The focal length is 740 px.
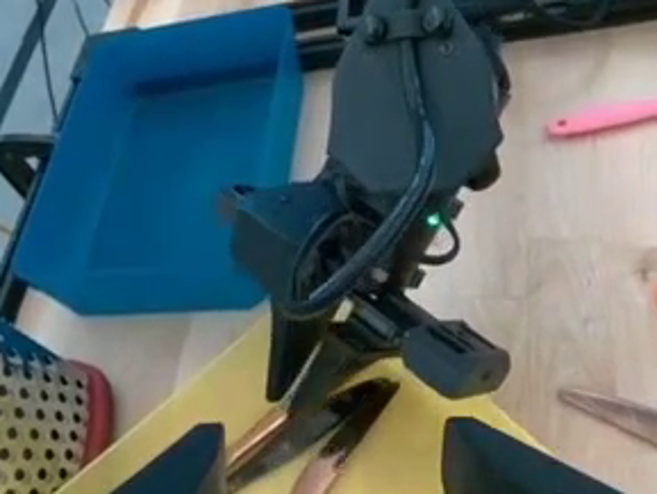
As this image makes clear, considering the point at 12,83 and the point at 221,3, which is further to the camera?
the point at 12,83

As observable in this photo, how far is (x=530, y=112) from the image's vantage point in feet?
1.870

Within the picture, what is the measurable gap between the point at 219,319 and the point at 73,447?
0.445 feet

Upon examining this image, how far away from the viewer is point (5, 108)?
90.15 inches

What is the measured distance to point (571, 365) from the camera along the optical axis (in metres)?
0.443

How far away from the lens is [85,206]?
1.978 ft

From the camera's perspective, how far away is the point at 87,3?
252.9 cm

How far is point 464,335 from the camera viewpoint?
1.101 ft

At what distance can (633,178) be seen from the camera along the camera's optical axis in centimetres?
51.2

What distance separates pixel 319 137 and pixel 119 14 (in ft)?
1.059

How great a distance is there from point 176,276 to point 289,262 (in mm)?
193

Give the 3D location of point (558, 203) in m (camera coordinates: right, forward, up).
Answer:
(0.152, 0.515, 0.028)

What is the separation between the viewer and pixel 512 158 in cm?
54.9

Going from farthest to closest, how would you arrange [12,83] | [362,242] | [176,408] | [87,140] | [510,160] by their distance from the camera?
[12,83] → [87,140] → [510,160] → [176,408] → [362,242]

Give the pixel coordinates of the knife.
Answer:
(328, 424)

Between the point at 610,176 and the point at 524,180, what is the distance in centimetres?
5.5

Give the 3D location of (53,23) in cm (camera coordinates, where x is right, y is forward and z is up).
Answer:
(-94.3, 250.6, 75.8)

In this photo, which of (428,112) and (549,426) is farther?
(549,426)
